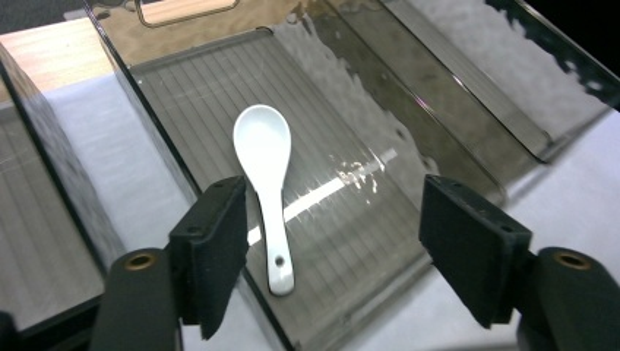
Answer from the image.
The range from the camera to the white spoon at column 265, row 187 is 8.8 in.
The range from the camera to the spot at column 407, row 221 is 9.9 in.
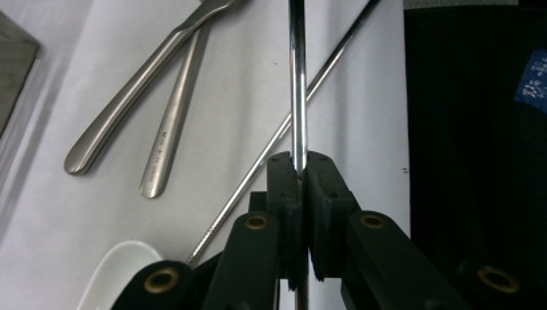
The range from the camera to the white spoon at column 116, row 269 is 5.9 in.
The range from the camera to the thin shiny metal rod at column 296, row 75 is 3.8 in.
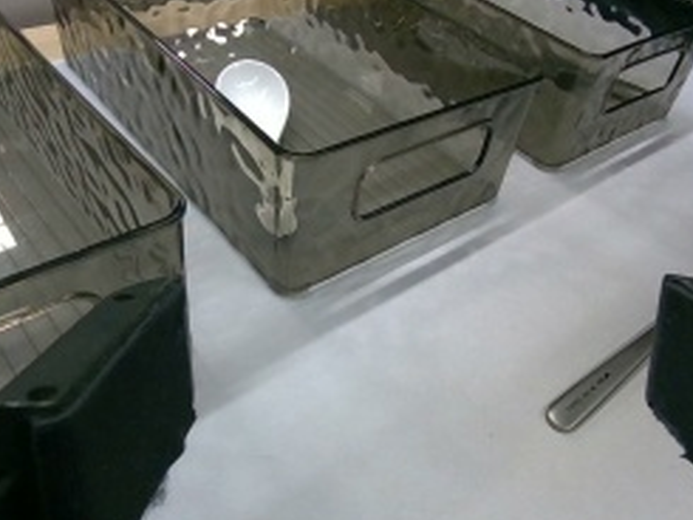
The range from the camera to the spot at column 552, row 298 is 11.6 in.
The range from the camera to the white spoon at column 253, row 91 is 14.3 in.
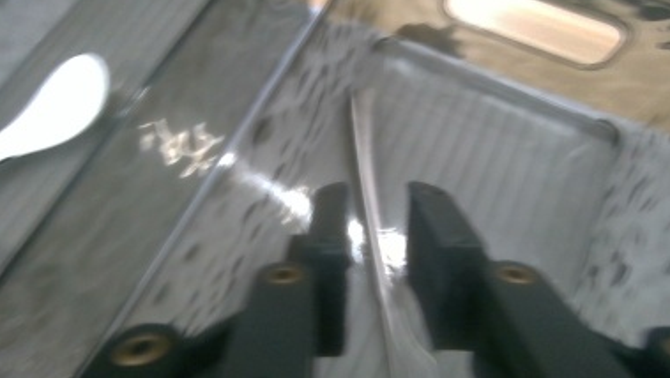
The range from the camera to the knife at column 370, row 179 is 8.1 in.
The range from the camera to the spot at column 333, row 158 is 8.3 in.
